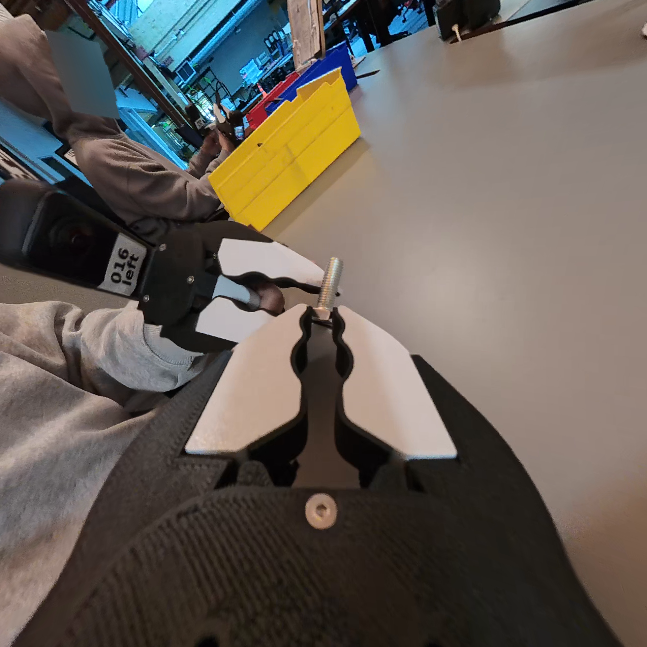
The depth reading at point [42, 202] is 12.7 cm.
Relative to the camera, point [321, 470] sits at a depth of 18.3 cm.
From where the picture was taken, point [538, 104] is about 27.5 cm away.
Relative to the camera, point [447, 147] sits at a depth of 32.5 cm.
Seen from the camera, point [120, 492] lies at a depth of 5.6 cm.
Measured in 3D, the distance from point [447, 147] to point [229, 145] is 102.1 cm.
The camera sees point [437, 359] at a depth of 18.3 cm.
